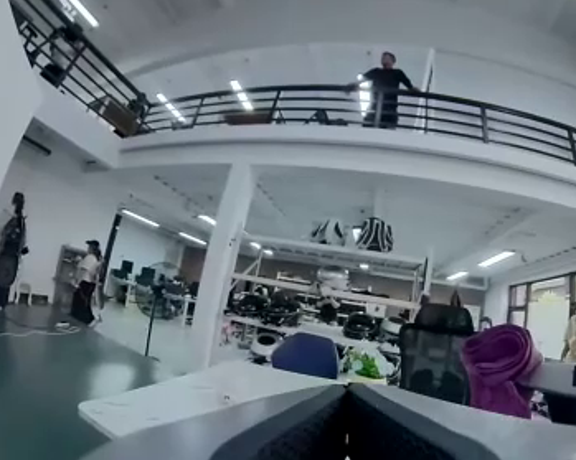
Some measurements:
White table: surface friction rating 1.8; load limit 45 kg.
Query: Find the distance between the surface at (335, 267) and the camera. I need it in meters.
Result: 2.38 m
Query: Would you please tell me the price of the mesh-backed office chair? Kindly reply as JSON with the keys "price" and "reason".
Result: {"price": null, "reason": "The price cannot be determined from the photo."}
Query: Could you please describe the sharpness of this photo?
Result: The photo is rather soft and low in detail, especially in the background.
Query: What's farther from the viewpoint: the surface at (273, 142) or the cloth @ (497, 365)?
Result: The surface at (273, 142)
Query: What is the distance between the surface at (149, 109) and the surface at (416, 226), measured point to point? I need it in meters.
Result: 5.33 m
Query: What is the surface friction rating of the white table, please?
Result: 1.8
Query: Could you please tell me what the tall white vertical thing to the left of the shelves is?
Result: A support column
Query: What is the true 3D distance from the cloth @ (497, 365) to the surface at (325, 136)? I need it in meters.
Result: 2.62 m
